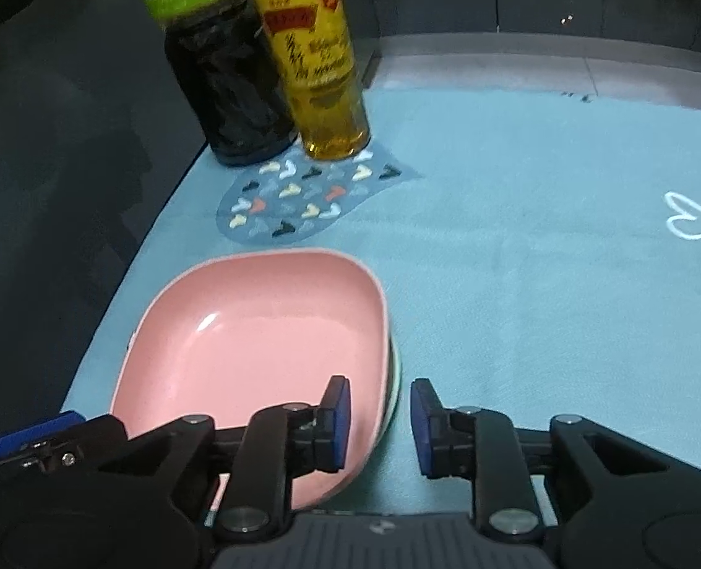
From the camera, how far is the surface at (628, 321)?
8.3 inches
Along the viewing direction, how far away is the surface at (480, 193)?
11.2 inches
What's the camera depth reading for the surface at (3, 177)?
11.5 inches
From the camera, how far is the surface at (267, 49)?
11.7 inches
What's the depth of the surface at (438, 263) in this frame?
10.2 inches
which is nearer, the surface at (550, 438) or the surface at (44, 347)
the surface at (550, 438)
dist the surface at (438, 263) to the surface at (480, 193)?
2.5 inches
